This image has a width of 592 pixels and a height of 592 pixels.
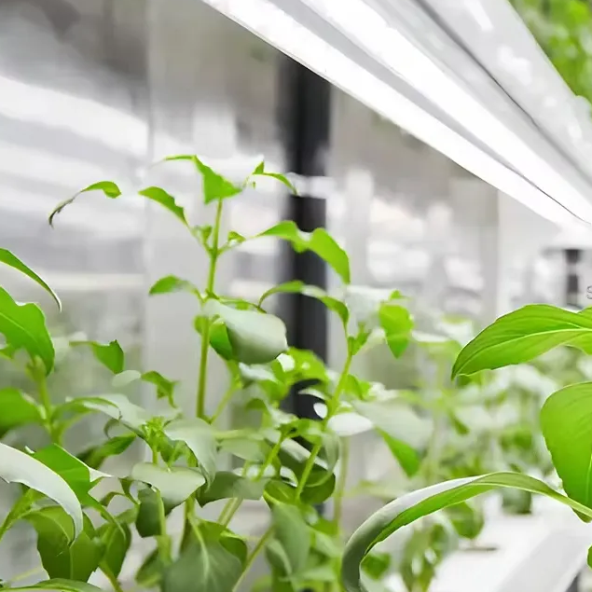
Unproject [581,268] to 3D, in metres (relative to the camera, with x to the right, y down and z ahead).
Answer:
(0.62, -0.06, 2.25)

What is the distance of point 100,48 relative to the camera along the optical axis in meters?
1.35

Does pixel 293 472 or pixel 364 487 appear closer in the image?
pixel 293 472

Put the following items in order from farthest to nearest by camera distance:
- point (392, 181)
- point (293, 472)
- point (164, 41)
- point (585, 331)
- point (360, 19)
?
point (392, 181)
point (164, 41)
point (293, 472)
point (360, 19)
point (585, 331)

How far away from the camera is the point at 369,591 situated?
1158 millimetres

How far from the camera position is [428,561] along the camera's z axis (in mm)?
1949

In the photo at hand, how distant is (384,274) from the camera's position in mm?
2378

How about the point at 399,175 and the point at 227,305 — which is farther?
the point at 399,175

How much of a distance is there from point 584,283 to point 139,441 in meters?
1.18

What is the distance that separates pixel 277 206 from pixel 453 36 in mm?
825

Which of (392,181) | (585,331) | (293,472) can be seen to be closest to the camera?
(585,331)

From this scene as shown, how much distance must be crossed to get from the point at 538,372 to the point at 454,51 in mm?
1551

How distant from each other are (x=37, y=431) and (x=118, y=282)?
1.00ft

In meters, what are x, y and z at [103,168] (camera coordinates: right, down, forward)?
(-0.25, -0.16, 1.37)

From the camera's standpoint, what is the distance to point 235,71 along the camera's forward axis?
178 centimetres

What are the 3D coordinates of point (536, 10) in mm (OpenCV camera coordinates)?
(369, -438, 1598)

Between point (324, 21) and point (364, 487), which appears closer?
point (324, 21)

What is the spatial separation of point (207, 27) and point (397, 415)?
2.58 feet

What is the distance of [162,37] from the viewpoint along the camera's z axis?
4.98 feet

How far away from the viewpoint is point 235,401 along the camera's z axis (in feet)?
5.89

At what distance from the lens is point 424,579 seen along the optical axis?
198 cm

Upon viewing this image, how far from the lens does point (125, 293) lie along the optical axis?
145 cm

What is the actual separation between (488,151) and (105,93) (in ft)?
1.70
